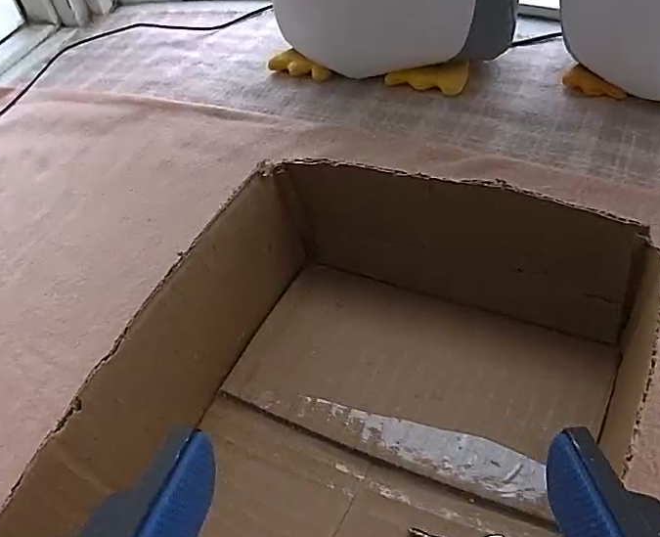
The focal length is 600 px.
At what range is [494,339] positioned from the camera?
241 millimetres

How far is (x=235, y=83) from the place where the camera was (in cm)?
44.5

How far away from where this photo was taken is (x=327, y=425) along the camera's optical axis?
23.1 centimetres

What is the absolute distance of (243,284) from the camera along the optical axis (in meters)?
0.257

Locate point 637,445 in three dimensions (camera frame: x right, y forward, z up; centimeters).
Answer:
(11.6, 20.2, -6.7)

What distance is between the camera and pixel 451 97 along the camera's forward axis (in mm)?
373

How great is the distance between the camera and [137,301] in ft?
1.016

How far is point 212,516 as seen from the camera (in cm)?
21.9

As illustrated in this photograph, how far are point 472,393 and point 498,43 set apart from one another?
0.246 metres

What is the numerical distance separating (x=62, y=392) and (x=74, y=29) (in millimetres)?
512

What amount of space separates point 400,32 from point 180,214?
17.7cm

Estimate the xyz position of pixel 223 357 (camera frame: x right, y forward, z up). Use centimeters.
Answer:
(-4.6, 25.6, -3.8)

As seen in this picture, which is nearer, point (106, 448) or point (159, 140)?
point (106, 448)

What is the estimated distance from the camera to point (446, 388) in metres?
0.231

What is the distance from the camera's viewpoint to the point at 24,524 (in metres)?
0.179

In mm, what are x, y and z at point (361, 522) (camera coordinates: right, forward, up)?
(10, 205, -92)

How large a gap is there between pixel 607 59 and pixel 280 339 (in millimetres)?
251

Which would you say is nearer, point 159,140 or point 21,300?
point 21,300

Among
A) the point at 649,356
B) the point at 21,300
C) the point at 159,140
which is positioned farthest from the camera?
the point at 159,140

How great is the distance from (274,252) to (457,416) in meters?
0.108

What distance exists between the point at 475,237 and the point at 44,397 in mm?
224

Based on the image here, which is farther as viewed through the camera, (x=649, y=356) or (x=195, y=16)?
(x=195, y=16)

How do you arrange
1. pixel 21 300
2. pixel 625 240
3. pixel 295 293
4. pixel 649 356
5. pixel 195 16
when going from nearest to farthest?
pixel 649 356, pixel 625 240, pixel 295 293, pixel 21 300, pixel 195 16
